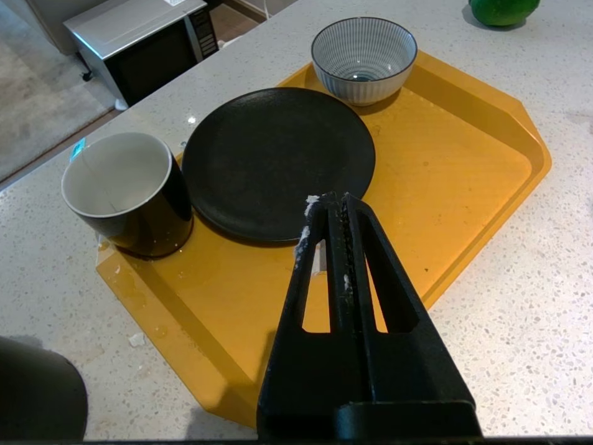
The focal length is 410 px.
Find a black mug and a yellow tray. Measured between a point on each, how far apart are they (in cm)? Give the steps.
Black mug: at (127, 193), depth ≈ 37.6 cm
Yellow tray: at (463, 178), depth ≈ 41.3 cm
Difference in the image plane ≈ 32.8 cm
Depth difference = 41.3 - 37.6 = 3.7 cm
Straight-line distance = sqrt(difference in the image plane^2 + depth difference^2) = sqrt(32.8^2 + 3.7^2) = 33.0 cm
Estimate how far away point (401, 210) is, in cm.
39.7
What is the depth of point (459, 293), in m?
0.352
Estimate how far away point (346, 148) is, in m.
0.429
